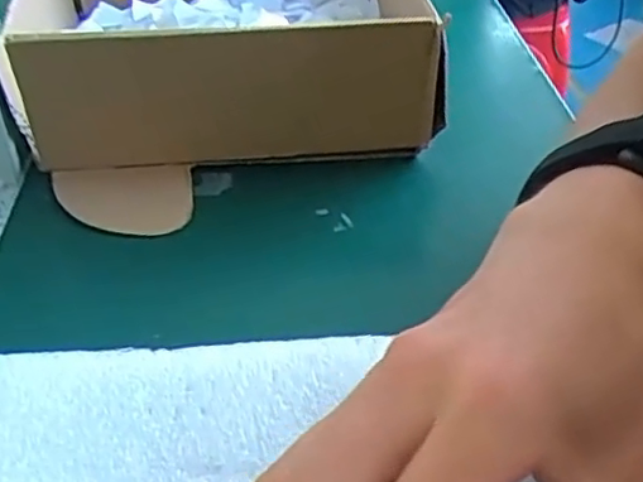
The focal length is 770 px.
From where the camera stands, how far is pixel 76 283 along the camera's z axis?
34.8 cm

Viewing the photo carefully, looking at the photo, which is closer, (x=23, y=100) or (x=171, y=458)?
(x=171, y=458)

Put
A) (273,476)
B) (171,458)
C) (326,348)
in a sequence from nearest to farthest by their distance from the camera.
1. (273,476)
2. (171,458)
3. (326,348)

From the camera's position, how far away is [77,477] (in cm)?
24.1

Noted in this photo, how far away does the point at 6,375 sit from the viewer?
273 millimetres

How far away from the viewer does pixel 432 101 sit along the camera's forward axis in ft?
1.273

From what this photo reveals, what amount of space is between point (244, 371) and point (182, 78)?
0.522 ft

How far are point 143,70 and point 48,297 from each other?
0.111 meters

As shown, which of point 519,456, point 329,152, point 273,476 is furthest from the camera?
point 329,152

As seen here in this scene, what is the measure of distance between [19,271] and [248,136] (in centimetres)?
12.7

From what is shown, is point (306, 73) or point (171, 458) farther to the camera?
point (306, 73)

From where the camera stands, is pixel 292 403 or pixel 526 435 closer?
pixel 526 435

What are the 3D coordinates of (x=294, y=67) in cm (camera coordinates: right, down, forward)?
(-1.2, -8.3, 37.1)

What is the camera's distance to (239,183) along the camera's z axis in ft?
1.272

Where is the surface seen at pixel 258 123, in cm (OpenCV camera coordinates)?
(-3.1, -5.9, 39.0)

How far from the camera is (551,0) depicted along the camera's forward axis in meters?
1.328

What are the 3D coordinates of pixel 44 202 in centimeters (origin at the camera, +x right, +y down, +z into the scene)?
(-13.2, -1.8, 37.5)

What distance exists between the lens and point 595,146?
0.855 feet

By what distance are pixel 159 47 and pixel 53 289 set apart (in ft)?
0.387

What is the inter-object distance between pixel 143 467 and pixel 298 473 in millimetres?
83

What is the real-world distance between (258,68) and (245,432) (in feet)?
0.606

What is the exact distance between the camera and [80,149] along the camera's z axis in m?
0.382

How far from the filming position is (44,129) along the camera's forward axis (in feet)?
1.227
